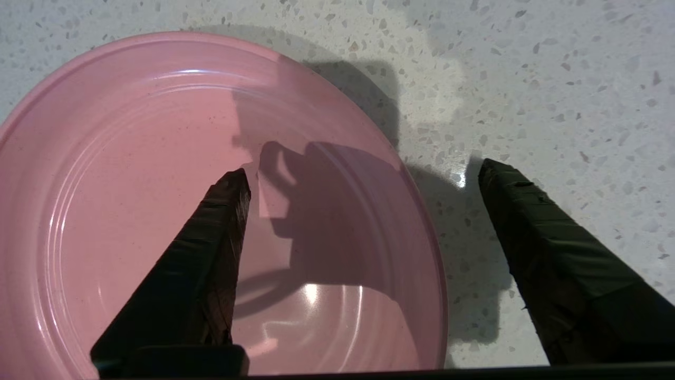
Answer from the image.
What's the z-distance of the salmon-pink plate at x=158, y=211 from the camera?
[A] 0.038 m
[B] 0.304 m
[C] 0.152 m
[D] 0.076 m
[C]
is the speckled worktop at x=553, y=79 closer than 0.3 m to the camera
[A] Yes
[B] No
[A]
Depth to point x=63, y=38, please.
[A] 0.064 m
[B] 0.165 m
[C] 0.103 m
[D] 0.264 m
[B]
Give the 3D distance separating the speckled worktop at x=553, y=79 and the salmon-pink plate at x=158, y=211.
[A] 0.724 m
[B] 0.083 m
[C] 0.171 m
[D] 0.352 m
[C]
